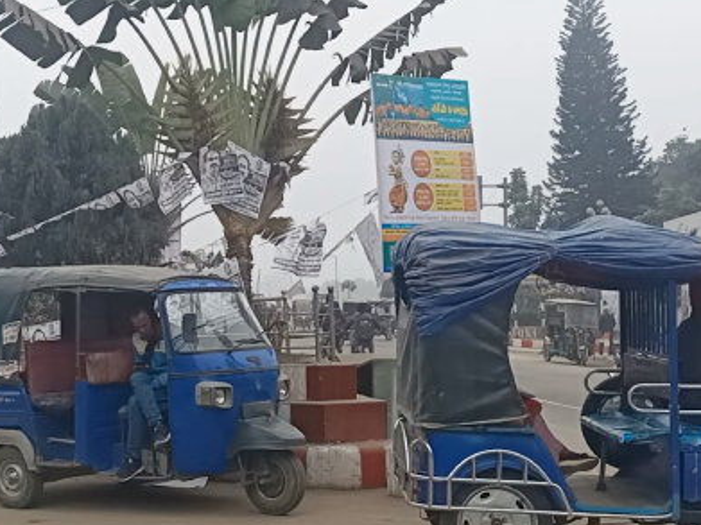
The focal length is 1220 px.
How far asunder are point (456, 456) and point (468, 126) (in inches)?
267

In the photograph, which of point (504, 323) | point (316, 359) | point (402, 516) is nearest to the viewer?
point (504, 323)

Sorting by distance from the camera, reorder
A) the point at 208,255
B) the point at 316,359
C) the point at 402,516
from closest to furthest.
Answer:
the point at 402,516 < the point at 316,359 < the point at 208,255

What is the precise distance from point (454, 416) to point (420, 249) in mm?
1142

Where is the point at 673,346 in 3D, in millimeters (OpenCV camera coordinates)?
(2148, 560, 8408)

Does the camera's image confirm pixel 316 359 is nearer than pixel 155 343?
No

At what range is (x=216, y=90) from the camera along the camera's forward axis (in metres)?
16.5

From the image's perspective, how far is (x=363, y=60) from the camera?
1766cm

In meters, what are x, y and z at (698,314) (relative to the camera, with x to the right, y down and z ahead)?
(2.41, 0.36, 8.78)

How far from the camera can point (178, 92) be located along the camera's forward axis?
1548cm

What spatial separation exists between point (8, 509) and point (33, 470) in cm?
48

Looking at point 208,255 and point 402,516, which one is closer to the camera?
point 402,516

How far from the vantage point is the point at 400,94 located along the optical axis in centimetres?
1381

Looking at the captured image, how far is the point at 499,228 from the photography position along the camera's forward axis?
28.2 feet

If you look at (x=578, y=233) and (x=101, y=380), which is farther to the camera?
(x=101, y=380)

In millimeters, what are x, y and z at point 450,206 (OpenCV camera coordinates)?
(1146, -641, 14177)

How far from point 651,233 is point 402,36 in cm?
989

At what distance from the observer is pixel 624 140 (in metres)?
65.6

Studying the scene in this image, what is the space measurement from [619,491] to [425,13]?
10371 mm

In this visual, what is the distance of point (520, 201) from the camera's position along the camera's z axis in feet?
218

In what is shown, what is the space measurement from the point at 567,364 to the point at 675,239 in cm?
3323

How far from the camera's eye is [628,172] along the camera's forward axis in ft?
215

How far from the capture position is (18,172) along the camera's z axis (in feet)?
65.7
